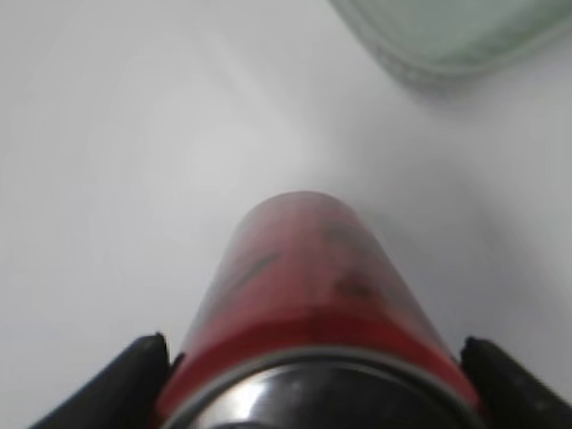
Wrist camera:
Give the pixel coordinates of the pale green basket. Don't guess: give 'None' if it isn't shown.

column 458, row 21

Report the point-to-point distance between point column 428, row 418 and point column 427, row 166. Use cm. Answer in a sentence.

They're about 21.5 centimeters apart.

